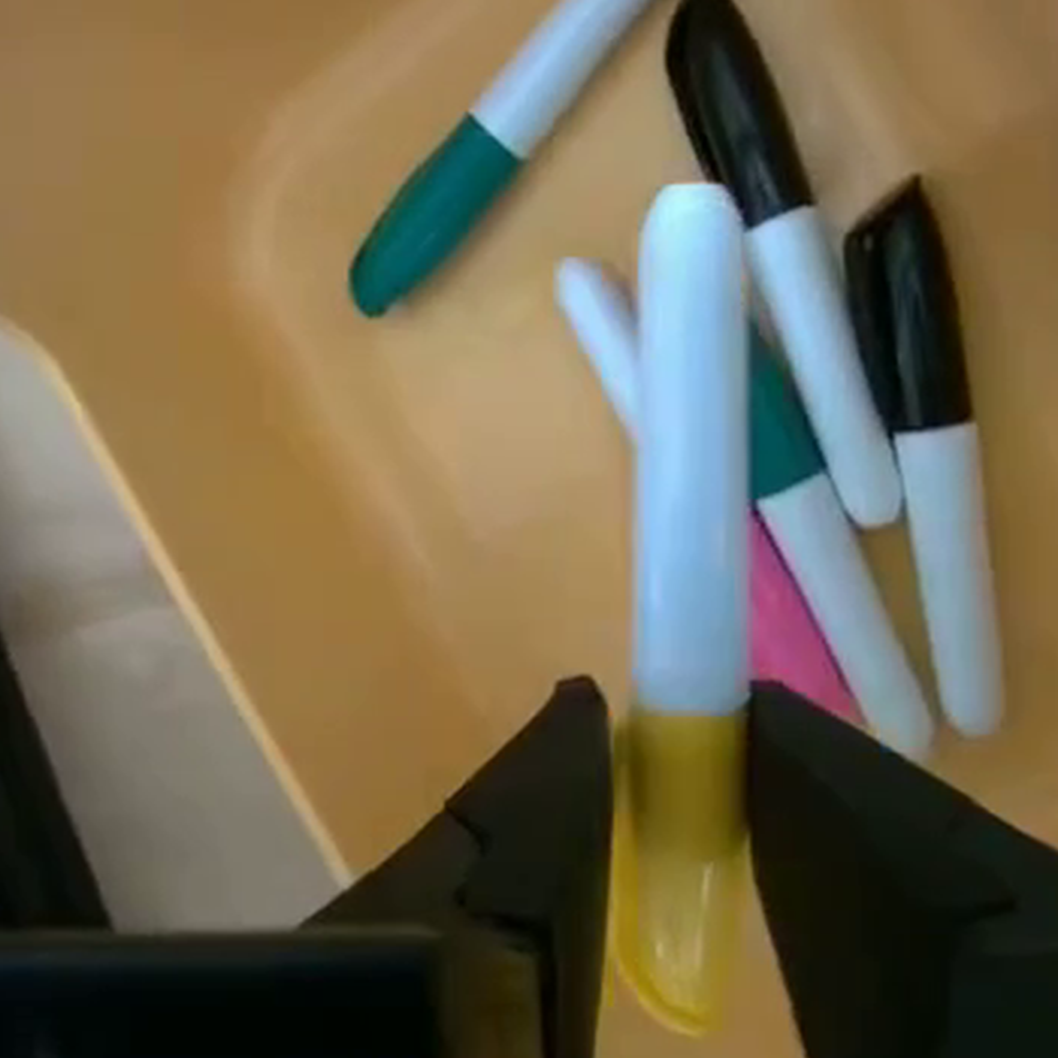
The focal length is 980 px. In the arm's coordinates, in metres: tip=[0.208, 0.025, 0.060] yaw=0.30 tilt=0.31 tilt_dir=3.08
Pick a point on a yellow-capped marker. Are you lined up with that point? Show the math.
Yellow-capped marker: at (684, 717)
Spot straight below the gripper: (664, 716)
Offset right in the image ≈ 0.004 m
Offset up in the image ≈ 0.005 m
Image right, in the arm's axes = (cos(yaw), sin(yaw)) = (cos(0.30), sin(0.30)) = (0.955, 0.296)
Image up, in the arm's axes = (-sin(yaw), cos(yaw)) = (-0.296, 0.955)
Move = offset right × image right + offset up × image up = 0.004 × (0.955, 0.296) + 0.005 × (-0.296, 0.955) = (0.002, 0.006) m
Goal = tip + move = (0.208, 0.025) + (0.002, 0.006) = (0.210, 0.031) m
Distance to move = √(0.002² + 0.006²) = 0.006 m
Lined up (within 0.02 m)? 0.006 < 0.02, so yes
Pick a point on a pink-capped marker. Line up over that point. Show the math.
Pink-capped marker: at (811, 663)
Spot straight below the gripper: (664, 716)
Offset right in the image ≈ 0.013 m
Offset up in the image ≈ -0.011 m, ignoring height (the point only appears above the landing spot because of the viewpoint)
Image right, in the arm's axes = (cos(yaw), sin(yaw)) = (cos(0.30), sin(0.30)) = (0.955, 0.296)
Image up, in the arm's axes = (-sin(yaw), cos(yaw)) = (-0.296, 0.955)
Move = offset right × image right + offset up × image up = 0.013 × (0.955, 0.296) + (-0.011) × (-0.296, 0.955) = (0.016, -0.007) m
Goal = tip + move = (0.208, 0.025) + (0.016, -0.007) = (0.224, 0.018) m
Distance to move = √(0.016² + (-0.007)²) = 0.017 m
Already lined up (within 0.02 m)? 0.017 < 0.02, so yes
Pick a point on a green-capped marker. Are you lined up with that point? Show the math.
Green-capped marker: at (476, 158)
Spot straight below the gripper: (664, 716)
Offset right in the image ≈ -0.046 m
Offset up in the image ≈ 0.069 m
Image right, in the arm's axes = (cos(yaw), sin(yaw)) = (cos(0.30), sin(0.30)) = (0.955, 0.296)
Image up, in the arm's axes = (-sin(yaw), cos(yaw)) = (-0.296, 0.955)
Move = offset right × image right + offset up × image up = -0.046 × (0.955, 0.296) + 0.069 × (-0.296, 0.955) = (-0.064, 0.052) m
Goal = tip + move = (0.208, 0.025) + (-0.064, 0.052) = (0.144, 0.077) m
Distance to move = √((-0.064)² + 0.052²) = 0.082 m
Lined up (within 0.02 m)? 0.082 ≥ 0.02, so no
